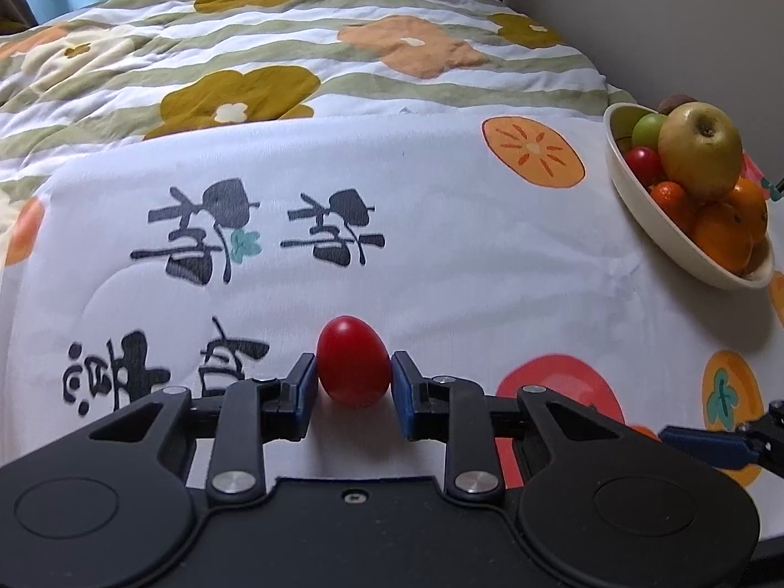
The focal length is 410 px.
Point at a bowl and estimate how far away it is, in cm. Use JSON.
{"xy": [621, 116], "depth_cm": 28.5}
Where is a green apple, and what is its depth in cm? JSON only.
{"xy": [645, 133], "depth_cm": 26.6}
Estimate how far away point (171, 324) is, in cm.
17.5
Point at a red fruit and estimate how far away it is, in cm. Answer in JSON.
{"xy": [355, 369], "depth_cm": 13.9}
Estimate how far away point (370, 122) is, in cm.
27.5
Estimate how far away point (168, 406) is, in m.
0.09
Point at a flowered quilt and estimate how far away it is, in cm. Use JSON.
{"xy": [158, 60], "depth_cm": 65.9}
